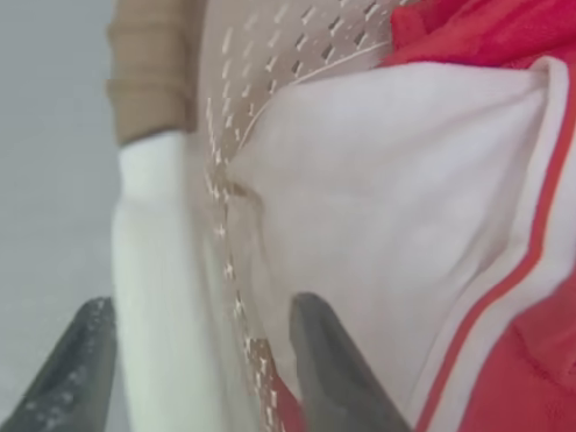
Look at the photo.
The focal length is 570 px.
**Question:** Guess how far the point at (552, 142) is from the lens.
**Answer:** 166 mm

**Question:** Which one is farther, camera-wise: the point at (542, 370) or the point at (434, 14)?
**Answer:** the point at (434, 14)

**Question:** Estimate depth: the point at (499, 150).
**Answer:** 175 mm

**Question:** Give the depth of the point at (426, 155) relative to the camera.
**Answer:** 176 mm

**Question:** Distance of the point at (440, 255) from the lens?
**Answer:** 173 mm

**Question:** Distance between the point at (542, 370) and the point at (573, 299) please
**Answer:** 25 mm

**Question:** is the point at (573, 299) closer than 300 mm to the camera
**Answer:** yes

